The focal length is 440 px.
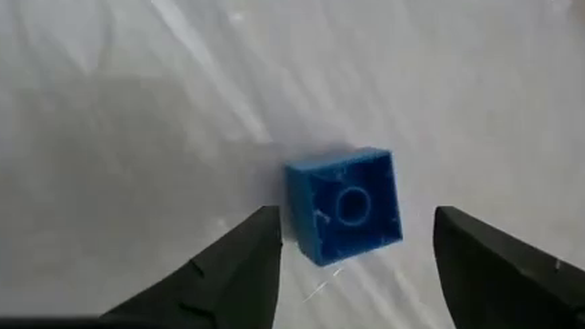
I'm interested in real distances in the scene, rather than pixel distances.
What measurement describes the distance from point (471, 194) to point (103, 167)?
0.486 ft

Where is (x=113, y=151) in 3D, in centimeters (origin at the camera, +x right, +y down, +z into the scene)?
(-5.6, -0.4, 13.9)

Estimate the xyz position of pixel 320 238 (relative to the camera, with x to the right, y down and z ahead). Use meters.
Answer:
(0.009, 0.024, 0.143)

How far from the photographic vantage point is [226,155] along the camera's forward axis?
5.95 inches

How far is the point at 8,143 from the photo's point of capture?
129 mm

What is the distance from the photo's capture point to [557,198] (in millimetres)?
209

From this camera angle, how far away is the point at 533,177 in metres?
0.202

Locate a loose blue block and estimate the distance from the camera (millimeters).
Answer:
[343, 206], 146 millimeters

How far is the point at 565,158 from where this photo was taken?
0.683 feet

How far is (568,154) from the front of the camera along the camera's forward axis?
0.684ft

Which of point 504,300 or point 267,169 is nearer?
point 504,300

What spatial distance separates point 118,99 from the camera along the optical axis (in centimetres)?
13.8

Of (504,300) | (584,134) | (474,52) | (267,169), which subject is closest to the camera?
(504,300)

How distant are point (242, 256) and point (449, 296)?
0.161 ft

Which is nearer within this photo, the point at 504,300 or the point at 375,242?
the point at 504,300

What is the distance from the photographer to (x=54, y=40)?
0.131 meters

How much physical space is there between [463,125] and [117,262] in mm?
146
